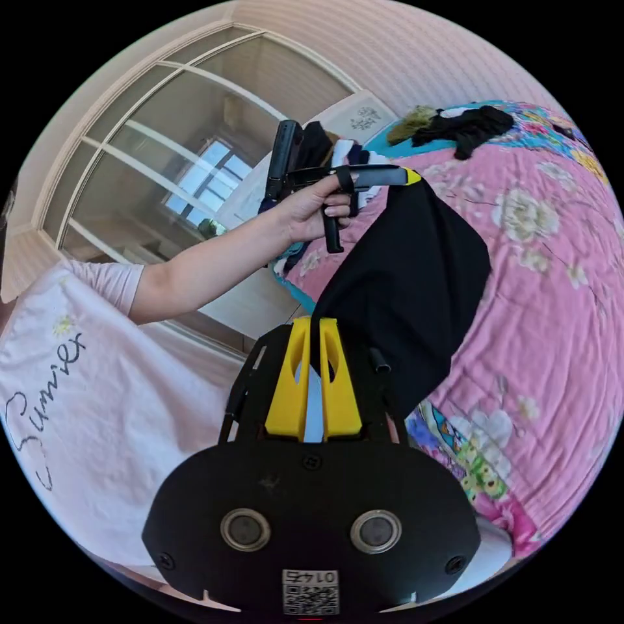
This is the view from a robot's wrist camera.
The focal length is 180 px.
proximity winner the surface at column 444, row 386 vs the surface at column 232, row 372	surface at column 444, row 386
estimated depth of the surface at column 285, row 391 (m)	0.071
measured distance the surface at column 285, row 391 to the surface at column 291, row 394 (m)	0.003
